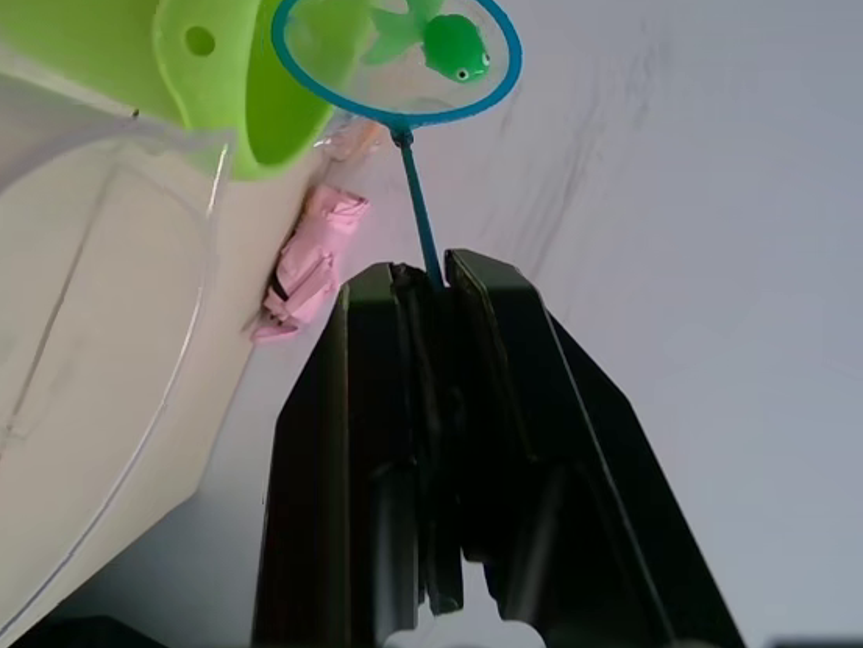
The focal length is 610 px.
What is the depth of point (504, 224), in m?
0.671
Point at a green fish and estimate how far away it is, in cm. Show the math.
Position in the image: (454, 53)
Opposite edges: (373, 9), (476, 28)
Size in the image = sqrt((476 - 373)^2 + (28 - 9)^2) = 105 px
Actual size ≈ 3.3 cm
Distance from the camera = focal length * actual size / size in the image = 610 * 3.3 / 105 = 19.2 cm
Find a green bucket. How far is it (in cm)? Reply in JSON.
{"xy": [150, 2], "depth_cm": 14.0}
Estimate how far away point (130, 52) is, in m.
0.150
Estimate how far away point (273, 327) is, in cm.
66.0
